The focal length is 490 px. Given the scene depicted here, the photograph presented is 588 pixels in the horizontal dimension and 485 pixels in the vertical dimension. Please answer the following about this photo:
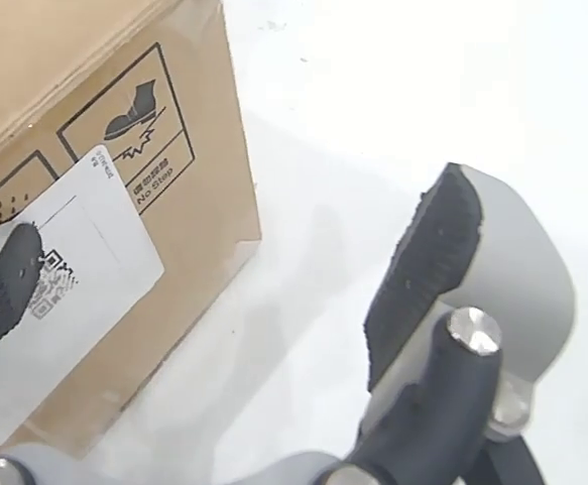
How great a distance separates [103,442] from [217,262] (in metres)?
0.094

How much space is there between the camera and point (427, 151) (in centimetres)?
27.7

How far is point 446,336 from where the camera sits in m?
0.078

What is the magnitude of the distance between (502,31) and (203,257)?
0.242 m

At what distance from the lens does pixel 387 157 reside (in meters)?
0.276

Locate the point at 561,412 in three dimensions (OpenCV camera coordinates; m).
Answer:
(0.104, 0.067, 0.224)

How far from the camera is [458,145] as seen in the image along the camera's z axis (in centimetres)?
27.8

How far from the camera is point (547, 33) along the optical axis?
1.020ft

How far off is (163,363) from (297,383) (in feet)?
0.201

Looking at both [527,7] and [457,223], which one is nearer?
[457,223]

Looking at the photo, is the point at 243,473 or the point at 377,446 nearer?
the point at 377,446

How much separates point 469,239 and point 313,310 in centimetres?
16.0

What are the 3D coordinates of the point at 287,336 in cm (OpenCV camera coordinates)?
(-0.6, 4.3, 23.5)

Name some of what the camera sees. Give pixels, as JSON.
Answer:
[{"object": "white label", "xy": [119, 259]}]

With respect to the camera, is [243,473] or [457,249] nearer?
[457,249]

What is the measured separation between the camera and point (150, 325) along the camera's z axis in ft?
0.648

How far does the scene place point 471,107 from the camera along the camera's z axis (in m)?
0.289

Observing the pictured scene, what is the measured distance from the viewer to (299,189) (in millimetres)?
268
